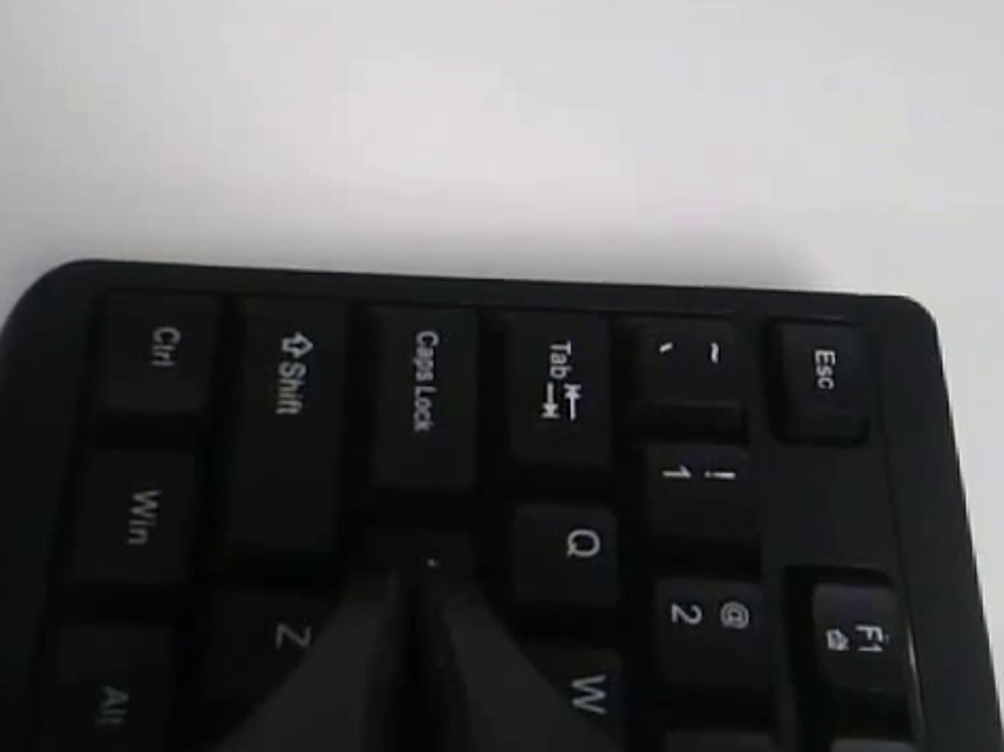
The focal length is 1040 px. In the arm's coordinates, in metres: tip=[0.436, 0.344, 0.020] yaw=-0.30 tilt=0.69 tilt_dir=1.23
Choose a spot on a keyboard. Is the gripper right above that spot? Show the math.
Keyboard: at (296, 364)
Spot straight below the gripper: (394, 710)
Gap right in the image: about -0.015 m
Gap up in the image: about 0.047 m
Image right, in the arm's axes = (cos(yaw), sin(yaw)) = (cos(-0.30), sin(-0.30)) = (0.955, -0.296)
Image up, in the arm's axes = (-sin(yaw), cos(yaw)) = (0.296, 0.955)
Move = gap right * image right + gap up * image up = -0.015 * (0.955, -0.296) + 0.047 * (0.296, 0.955) = (0.000, 0.049) m
New position = tip + move = (0.436, 0.344) + (0.000, 0.049) = (0.436, 0.393) m
Distance to move = sqrt(0.000^2 + 0.049^2) = 0.049 m
Lined up (within 0.02 m)? 0.049 >= 0.02, so no
